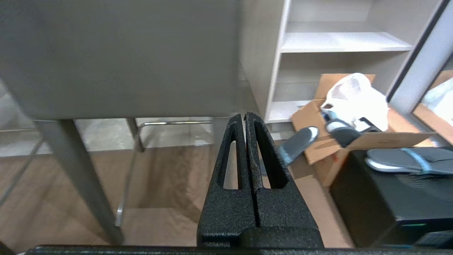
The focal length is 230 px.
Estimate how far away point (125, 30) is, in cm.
29.9
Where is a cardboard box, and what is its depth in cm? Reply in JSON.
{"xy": [326, 154], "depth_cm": 80.7}
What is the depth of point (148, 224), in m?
0.796
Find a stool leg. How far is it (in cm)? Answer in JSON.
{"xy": [58, 131], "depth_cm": 42.0}
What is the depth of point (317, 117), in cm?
93.0
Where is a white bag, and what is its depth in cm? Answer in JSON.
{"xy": [354, 102], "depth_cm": 92.6}
